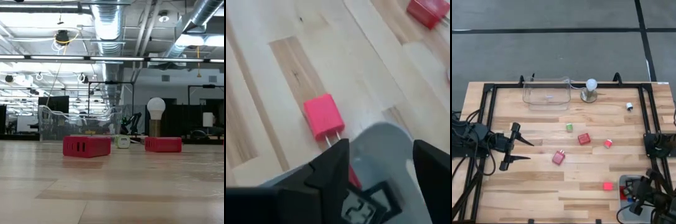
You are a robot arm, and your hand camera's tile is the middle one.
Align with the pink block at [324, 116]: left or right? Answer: Pretty sure it's left.
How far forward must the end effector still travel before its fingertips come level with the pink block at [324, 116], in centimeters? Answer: It's 9.9 centimeters.
